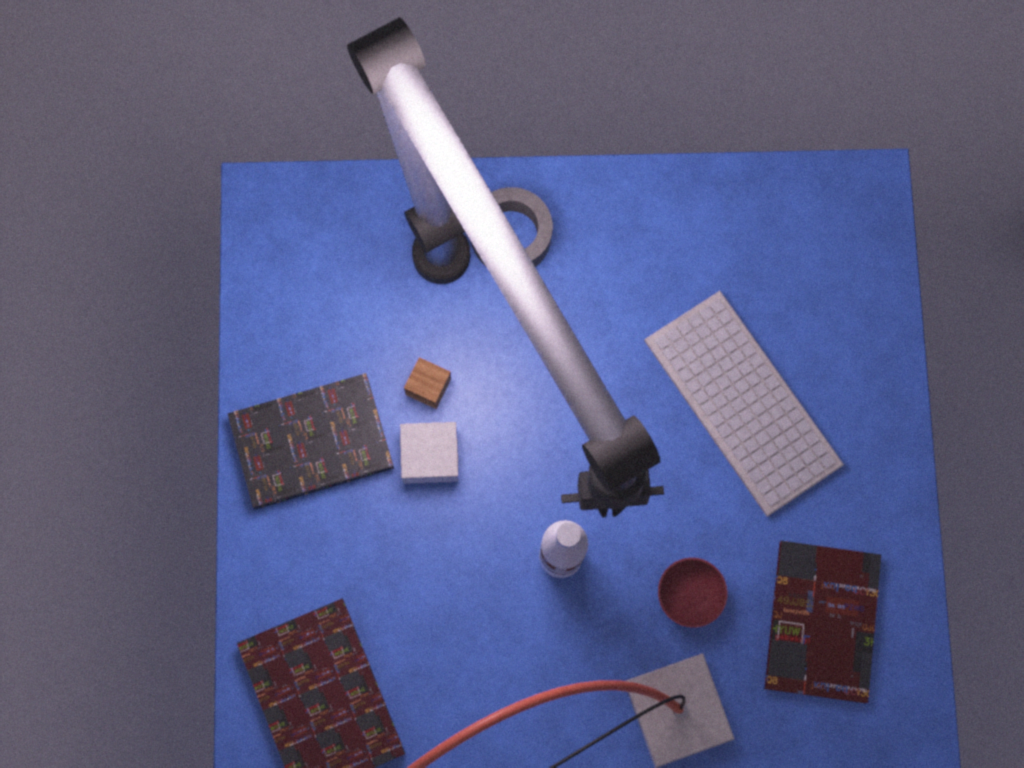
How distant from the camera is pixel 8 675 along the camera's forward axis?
2.942 metres

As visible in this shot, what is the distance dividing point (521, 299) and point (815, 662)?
0.717 meters

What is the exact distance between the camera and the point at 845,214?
93.41 inches

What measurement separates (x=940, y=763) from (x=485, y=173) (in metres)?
1.036

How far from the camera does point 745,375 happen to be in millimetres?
2304

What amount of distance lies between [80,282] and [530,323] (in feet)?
4.939

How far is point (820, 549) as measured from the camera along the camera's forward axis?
7.387 ft

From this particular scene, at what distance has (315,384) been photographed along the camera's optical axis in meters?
2.308

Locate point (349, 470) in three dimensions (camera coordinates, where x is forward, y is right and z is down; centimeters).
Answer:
(225.6, -22.4, 11.9)

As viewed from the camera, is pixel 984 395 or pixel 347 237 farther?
pixel 984 395

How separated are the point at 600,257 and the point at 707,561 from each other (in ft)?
1.518

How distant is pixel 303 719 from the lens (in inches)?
86.15

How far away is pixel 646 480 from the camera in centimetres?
199.7

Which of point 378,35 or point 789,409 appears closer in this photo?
point 378,35

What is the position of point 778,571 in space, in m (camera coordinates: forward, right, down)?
(2.245, 0.365, 0.257)

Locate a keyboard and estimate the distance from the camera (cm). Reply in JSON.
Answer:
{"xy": [743, 403], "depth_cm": 229.2}

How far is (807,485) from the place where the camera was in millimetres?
2271
